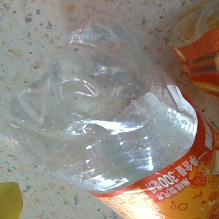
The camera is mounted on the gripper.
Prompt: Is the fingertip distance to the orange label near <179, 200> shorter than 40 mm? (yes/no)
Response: Yes

